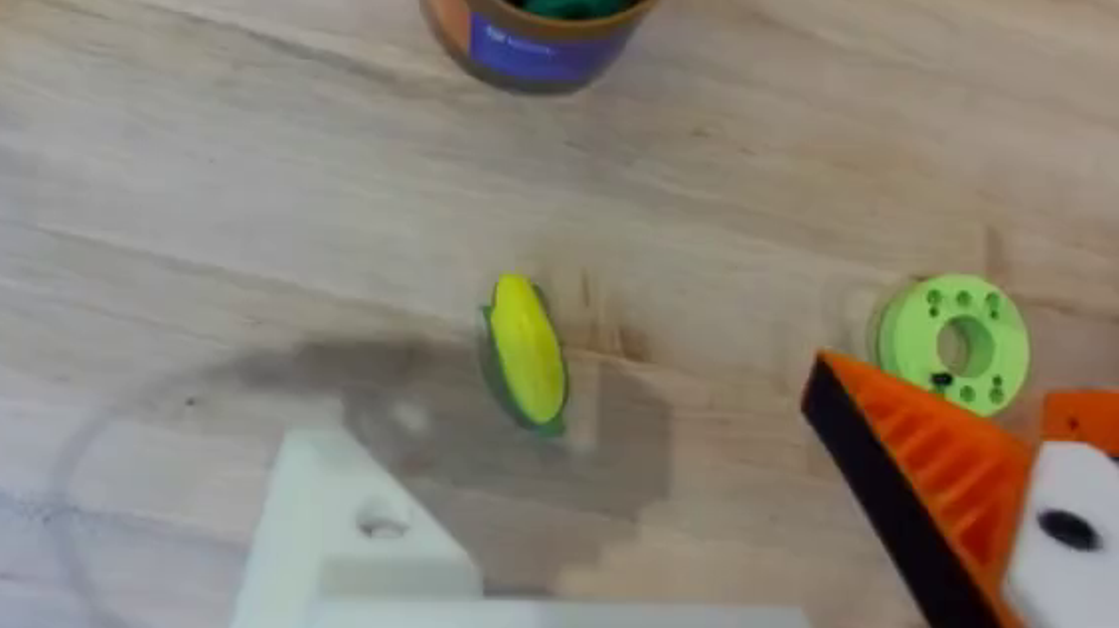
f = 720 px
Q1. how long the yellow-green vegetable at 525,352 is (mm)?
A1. 91

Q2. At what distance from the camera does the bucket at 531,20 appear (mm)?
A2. 338

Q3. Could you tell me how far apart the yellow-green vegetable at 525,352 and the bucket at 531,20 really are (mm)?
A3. 164

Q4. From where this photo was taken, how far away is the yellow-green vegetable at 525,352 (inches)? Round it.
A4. 15

